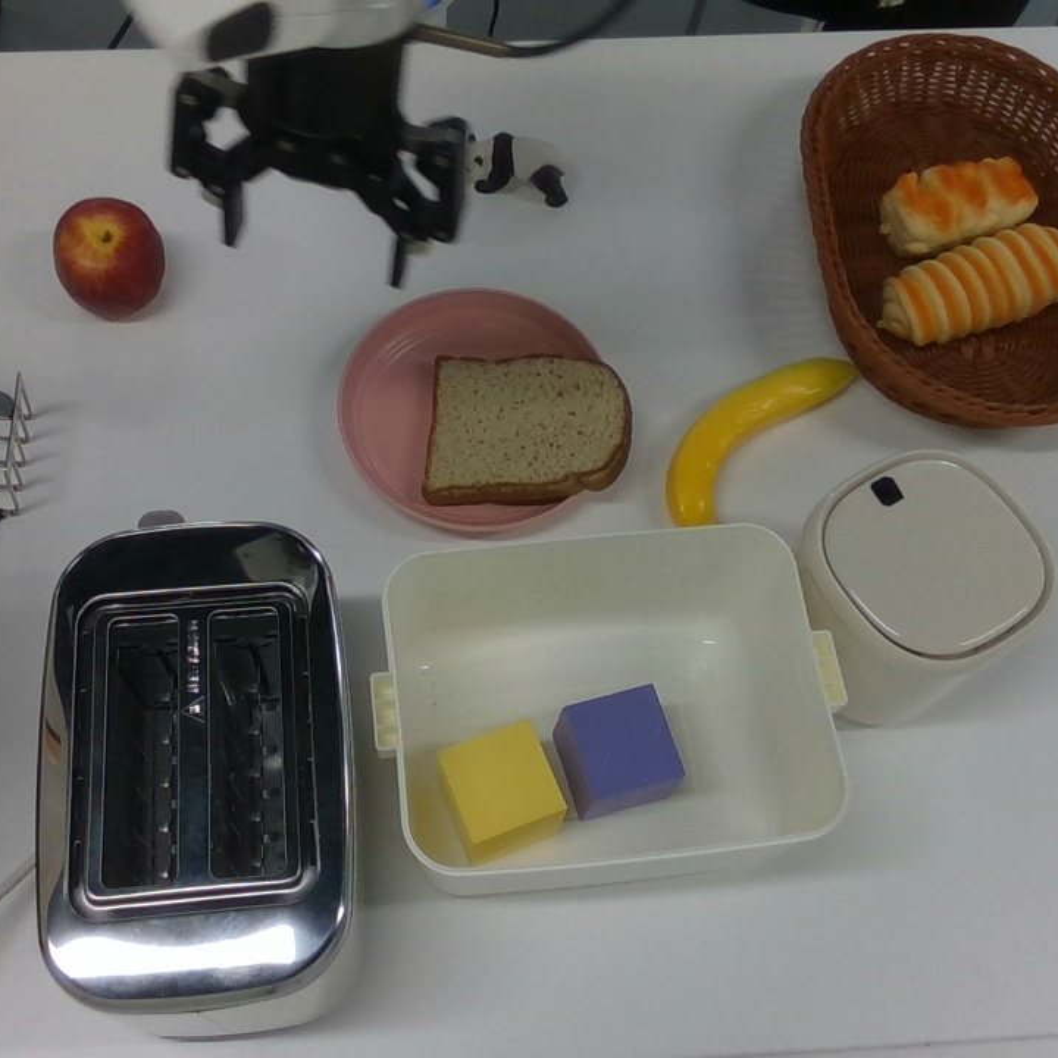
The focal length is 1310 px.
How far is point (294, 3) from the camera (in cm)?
52.1
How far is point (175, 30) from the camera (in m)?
0.509
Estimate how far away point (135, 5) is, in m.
0.522
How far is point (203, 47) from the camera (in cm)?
51.9
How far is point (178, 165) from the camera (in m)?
0.663
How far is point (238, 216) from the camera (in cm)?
70.3
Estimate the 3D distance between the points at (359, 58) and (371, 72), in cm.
1.3
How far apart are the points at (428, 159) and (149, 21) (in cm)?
16.0
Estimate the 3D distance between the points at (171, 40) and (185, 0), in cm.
1.6
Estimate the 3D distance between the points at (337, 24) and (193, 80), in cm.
11.5
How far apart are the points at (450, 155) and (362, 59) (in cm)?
7.2
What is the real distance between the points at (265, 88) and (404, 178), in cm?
10.2
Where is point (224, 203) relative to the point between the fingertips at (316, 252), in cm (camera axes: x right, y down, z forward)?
-4.5, -1.9, -3.1
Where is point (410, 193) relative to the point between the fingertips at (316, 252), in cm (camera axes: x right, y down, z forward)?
5.3, -2.1, -4.1
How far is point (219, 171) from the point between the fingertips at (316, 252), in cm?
7.4
